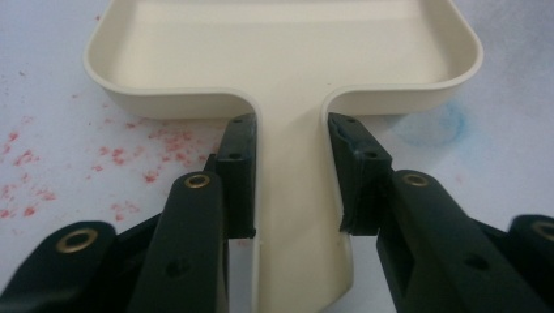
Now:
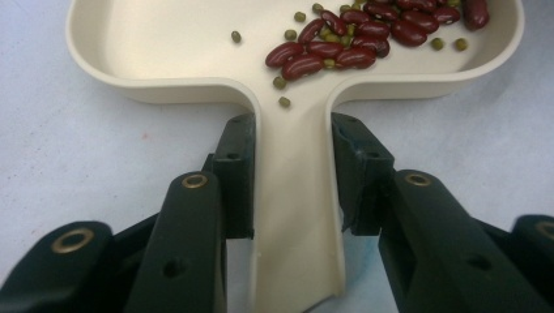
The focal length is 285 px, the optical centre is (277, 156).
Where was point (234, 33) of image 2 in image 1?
out of view
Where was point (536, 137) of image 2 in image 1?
out of view
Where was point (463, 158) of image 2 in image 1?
[519, 80]
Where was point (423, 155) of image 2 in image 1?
[493, 76]
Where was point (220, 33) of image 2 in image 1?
out of view
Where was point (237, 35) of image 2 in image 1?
out of view
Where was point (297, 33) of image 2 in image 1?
out of view
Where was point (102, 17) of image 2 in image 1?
out of view
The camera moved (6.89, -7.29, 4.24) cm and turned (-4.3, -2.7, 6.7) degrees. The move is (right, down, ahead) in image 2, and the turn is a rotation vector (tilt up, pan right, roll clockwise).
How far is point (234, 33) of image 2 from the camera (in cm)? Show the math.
In image 1: out of view, so can't triangulate
Depth ≈ 11.9 cm
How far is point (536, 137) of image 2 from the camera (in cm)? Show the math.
In image 1: out of view, so can't triangulate
Depth ≈ 11.0 cm
